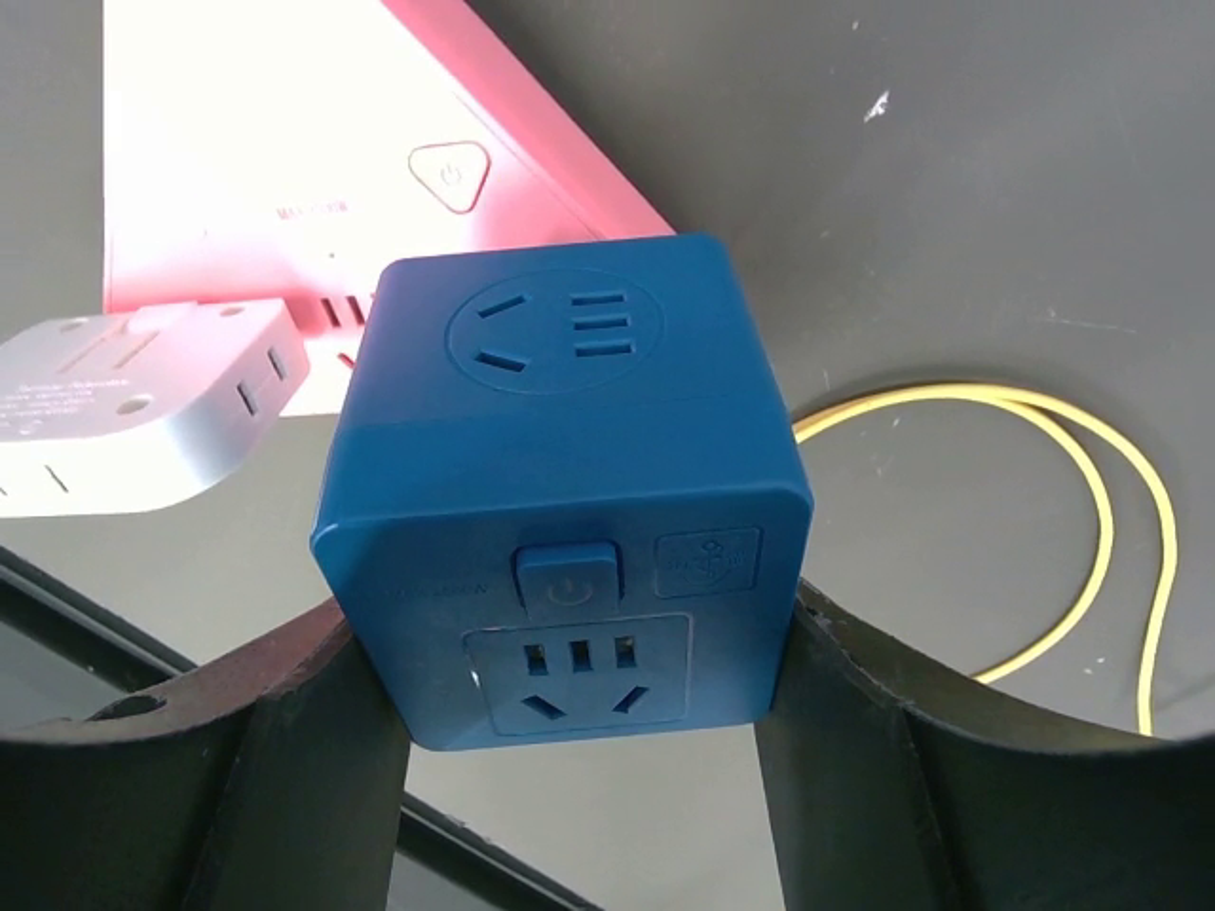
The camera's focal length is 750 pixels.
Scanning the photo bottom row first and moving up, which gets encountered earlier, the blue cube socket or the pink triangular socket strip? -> the blue cube socket
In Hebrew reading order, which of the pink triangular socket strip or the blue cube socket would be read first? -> the blue cube socket
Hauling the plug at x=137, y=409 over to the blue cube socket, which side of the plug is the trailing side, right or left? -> left
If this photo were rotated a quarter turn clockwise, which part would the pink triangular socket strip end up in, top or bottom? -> top
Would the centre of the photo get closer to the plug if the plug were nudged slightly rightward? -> yes
